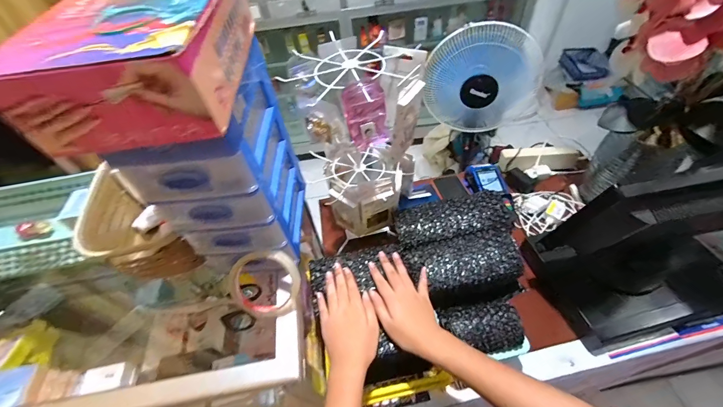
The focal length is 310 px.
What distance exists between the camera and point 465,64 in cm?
113.2

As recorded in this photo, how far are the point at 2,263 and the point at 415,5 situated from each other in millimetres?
1706

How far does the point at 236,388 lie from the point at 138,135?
0.338 meters

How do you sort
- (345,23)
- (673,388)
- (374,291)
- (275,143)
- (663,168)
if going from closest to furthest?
(275,143)
(374,291)
(663,168)
(673,388)
(345,23)

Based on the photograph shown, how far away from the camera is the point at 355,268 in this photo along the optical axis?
21.22 inches

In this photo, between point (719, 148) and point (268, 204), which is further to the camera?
point (719, 148)

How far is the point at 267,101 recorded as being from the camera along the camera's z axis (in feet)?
1.328

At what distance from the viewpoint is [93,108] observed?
21.4cm

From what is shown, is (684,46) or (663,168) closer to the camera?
(684,46)

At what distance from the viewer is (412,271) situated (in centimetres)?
53.8

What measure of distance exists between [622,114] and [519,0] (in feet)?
4.301

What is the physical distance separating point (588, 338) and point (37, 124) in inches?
31.93

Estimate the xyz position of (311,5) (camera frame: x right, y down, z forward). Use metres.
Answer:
(-0.230, -0.911, 1.415)

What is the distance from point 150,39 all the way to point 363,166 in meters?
0.455

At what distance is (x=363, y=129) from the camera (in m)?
0.473

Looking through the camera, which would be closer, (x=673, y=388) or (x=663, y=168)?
(x=663, y=168)

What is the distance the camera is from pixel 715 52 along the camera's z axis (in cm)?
44.4

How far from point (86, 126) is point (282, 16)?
1.480 meters

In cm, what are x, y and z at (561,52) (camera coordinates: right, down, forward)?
(135.2, -101.9, 207.9)

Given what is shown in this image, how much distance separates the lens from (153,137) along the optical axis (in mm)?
236

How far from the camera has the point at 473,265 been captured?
1.773 feet

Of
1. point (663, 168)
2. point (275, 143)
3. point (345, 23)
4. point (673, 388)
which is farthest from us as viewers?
point (345, 23)

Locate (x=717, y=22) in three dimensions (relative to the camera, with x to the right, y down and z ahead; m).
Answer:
(0.479, -0.243, 0.413)
